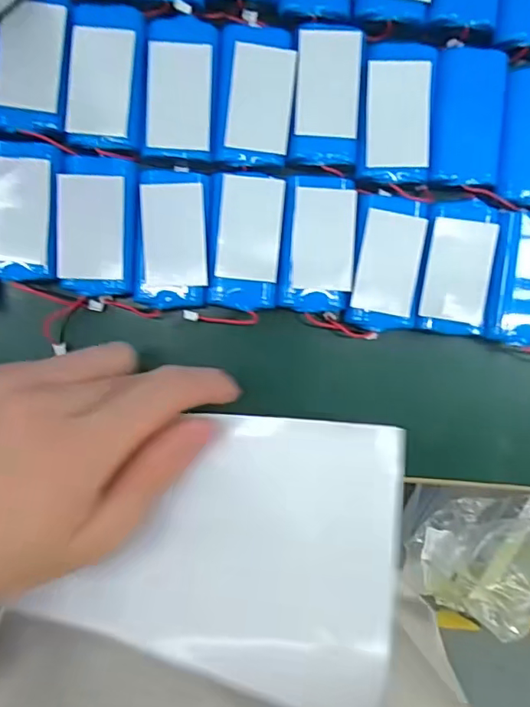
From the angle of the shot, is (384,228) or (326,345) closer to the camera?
(384,228)

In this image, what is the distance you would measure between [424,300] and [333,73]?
0.399 feet

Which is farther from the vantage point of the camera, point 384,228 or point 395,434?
point 384,228

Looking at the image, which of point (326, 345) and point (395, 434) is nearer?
point (395, 434)

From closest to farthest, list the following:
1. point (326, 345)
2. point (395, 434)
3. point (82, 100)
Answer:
point (395, 434)
point (82, 100)
point (326, 345)

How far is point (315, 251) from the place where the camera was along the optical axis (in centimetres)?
27.0

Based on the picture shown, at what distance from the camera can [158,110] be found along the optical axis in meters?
0.259

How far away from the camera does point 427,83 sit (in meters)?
0.262

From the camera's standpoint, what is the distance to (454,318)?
27.3 centimetres

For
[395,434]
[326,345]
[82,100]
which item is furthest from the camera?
[326,345]

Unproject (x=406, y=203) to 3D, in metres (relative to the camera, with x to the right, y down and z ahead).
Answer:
(0.073, -0.078, 0.274)

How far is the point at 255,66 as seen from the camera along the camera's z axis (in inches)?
10.24

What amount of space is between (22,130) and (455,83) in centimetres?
21.9

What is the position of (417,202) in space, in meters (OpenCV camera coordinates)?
(0.079, -0.078, 0.274)

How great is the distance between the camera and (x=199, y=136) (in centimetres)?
26.2

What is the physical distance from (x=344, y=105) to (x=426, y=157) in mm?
49

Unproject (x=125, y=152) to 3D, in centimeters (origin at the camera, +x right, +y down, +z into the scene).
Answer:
(-7.0, -10.1, 26.5)

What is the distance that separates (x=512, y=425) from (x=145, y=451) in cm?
20.6

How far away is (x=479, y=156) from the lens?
27.4 cm

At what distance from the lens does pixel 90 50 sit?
0.257 meters

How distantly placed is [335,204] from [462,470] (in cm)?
16.6

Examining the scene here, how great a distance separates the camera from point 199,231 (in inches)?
10.42

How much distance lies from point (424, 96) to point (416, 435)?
0.181 meters
